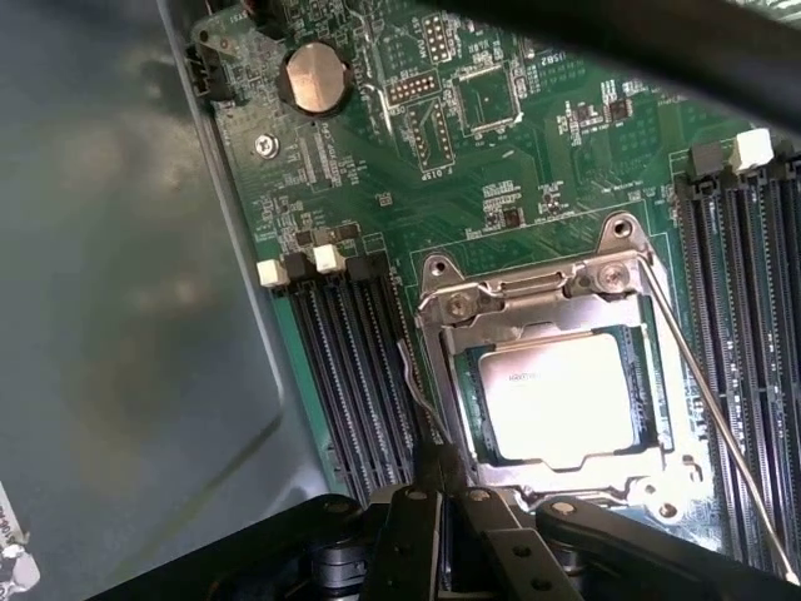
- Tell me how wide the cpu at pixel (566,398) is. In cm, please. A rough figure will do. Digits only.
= 4
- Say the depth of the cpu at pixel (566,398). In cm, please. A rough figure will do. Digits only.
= 15
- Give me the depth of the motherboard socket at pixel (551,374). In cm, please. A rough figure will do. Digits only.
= 15
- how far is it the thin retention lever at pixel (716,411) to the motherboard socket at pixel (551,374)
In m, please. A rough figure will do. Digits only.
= 0.04
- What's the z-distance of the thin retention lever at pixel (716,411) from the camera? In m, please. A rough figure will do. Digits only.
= 0.13
